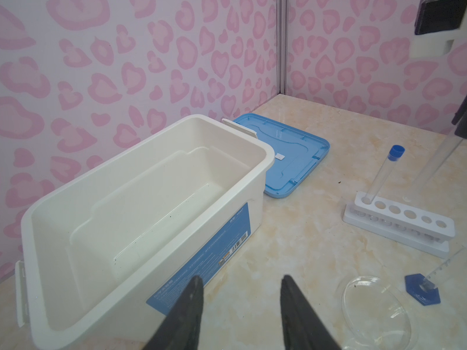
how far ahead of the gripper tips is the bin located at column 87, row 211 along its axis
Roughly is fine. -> About 22 centimeters.
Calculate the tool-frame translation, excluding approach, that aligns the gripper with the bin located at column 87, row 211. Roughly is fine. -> 26 centimeters to the left and 12 centimeters down.
